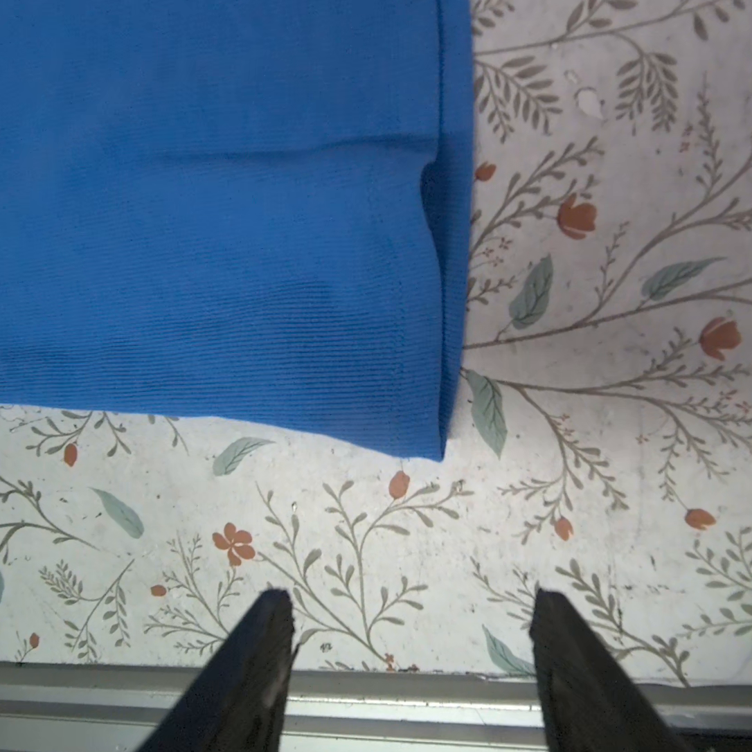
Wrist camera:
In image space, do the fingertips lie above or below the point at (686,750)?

Above

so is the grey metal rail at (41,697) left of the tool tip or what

Yep

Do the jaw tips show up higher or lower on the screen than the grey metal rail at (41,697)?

Higher

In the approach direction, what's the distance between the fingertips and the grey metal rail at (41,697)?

Approx. 0.080 m

